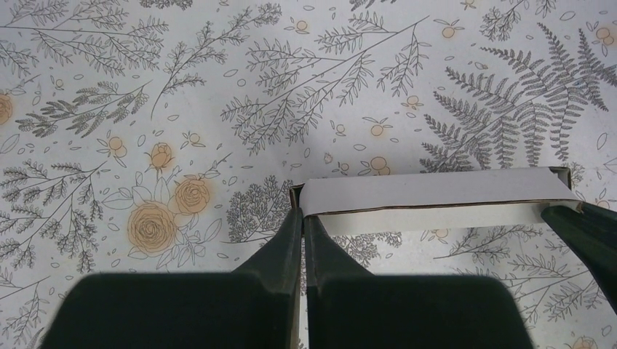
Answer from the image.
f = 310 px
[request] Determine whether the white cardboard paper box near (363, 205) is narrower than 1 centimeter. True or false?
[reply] false
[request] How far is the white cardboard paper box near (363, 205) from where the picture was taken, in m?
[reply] 0.14 meters
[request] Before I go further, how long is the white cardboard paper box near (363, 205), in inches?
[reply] 5 inches
